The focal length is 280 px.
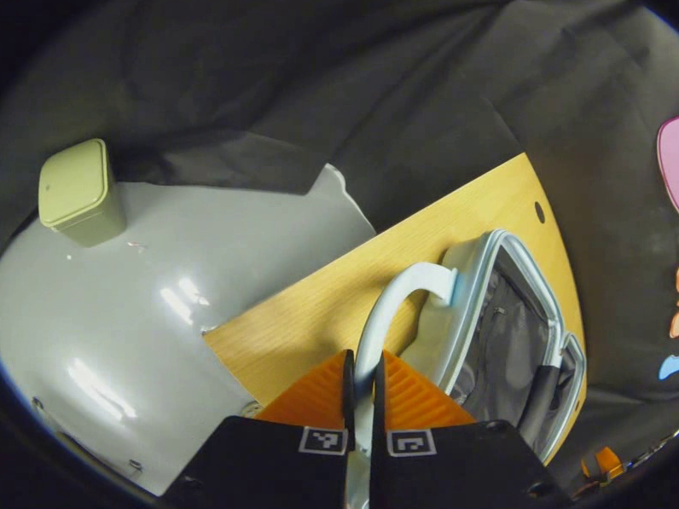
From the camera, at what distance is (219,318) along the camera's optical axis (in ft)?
2.27

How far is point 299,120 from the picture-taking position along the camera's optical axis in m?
0.60

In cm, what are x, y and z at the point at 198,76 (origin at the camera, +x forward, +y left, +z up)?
(31.1, 24.5, 32.4)

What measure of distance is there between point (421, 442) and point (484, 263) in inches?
5.80

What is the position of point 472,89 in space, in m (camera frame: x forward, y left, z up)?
(0.499, -0.315, 0.465)

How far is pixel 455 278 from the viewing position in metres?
0.18

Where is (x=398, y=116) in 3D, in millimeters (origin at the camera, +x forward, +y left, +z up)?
(667, -158, 444)

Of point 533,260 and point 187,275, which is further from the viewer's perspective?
point 187,275

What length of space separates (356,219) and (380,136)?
1.186 feet

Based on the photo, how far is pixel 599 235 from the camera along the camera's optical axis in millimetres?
447

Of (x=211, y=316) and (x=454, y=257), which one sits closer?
(x=454, y=257)

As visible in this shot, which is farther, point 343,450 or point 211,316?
point 211,316

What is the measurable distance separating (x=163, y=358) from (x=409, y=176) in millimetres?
936

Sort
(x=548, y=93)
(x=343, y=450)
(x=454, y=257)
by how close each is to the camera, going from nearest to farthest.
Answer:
1. (x=343, y=450)
2. (x=454, y=257)
3. (x=548, y=93)

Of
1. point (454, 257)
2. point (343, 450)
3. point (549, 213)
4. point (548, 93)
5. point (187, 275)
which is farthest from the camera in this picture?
point (187, 275)

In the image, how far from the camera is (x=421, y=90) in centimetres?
57.0

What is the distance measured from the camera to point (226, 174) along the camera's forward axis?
2.270 feet

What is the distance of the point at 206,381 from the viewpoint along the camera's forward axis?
625mm

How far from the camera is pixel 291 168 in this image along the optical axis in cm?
77.2

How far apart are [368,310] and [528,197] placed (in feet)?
1.58

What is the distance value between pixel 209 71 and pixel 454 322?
50.7 cm

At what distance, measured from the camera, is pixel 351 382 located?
0.349ft

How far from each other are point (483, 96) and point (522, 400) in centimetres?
70.6
